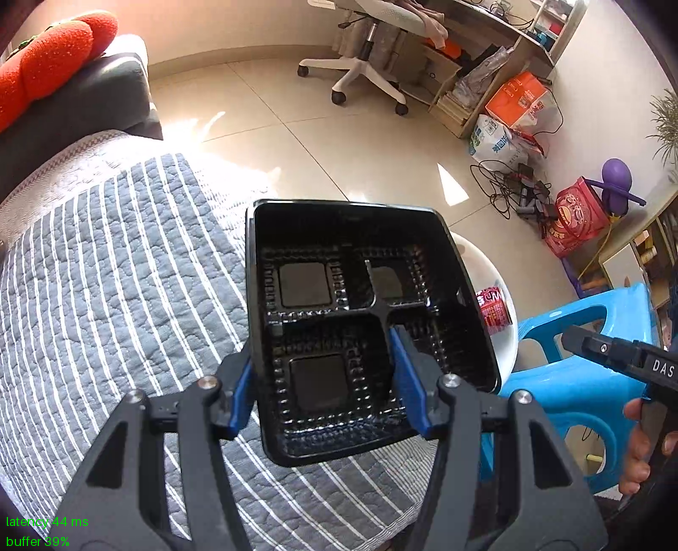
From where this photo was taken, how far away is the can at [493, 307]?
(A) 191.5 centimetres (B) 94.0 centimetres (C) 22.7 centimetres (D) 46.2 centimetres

C

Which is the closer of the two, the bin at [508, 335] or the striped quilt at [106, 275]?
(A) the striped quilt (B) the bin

A

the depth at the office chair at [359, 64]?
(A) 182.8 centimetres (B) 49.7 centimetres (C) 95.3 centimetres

C

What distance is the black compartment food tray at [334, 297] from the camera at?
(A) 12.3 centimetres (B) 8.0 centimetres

A

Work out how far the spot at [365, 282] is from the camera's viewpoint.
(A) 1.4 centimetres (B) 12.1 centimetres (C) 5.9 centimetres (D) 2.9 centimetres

B

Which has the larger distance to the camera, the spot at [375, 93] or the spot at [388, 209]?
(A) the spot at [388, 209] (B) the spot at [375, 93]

B

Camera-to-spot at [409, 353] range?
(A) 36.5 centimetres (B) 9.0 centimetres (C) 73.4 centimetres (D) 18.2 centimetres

B

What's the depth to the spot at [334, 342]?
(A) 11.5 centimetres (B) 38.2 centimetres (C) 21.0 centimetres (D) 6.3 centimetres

A

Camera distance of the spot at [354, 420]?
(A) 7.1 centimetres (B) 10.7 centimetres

B

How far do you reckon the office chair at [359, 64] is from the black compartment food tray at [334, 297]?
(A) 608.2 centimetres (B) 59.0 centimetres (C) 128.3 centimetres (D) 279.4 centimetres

C

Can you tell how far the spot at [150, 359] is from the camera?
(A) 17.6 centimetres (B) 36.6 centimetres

A

